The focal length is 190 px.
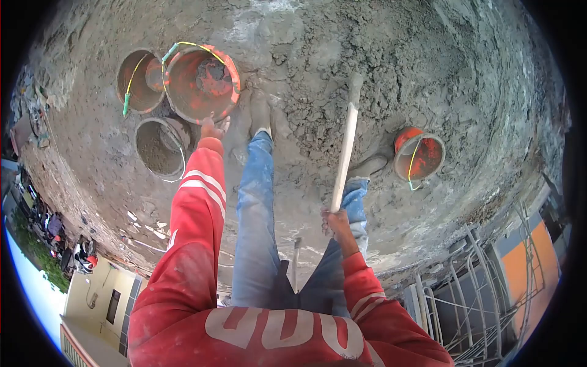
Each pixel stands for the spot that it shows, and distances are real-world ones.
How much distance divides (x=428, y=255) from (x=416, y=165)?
2049 millimetres

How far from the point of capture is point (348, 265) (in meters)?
0.453

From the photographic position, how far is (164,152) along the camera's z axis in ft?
2.736

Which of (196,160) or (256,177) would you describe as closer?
(196,160)

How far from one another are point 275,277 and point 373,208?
3.363 ft

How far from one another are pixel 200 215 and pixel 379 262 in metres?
2.230

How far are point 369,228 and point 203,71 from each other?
1.581 metres

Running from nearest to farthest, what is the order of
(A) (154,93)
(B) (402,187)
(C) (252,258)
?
(C) (252,258), (A) (154,93), (B) (402,187)

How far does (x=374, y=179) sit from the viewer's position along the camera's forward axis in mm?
1015

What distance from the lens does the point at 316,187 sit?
1.121 metres

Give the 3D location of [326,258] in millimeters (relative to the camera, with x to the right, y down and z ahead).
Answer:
(125, 278, 580)

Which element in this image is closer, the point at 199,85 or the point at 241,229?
the point at 241,229

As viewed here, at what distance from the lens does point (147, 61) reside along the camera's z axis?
0.571m

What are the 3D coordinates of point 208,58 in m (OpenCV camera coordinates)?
(-0.339, -0.489, 0.620)

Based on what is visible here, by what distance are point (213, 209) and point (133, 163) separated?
1.265m

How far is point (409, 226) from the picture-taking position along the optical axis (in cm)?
143.1

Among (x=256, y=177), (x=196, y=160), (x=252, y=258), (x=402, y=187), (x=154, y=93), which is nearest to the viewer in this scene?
(x=196, y=160)

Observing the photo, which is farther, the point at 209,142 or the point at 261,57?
the point at 261,57

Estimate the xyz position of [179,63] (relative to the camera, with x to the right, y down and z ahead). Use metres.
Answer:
(-0.384, -0.392, 0.482)

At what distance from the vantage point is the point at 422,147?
0.904 meters

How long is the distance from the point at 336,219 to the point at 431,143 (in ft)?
2.413

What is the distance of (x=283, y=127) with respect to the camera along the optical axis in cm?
81.5

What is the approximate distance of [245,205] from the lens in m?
0.526
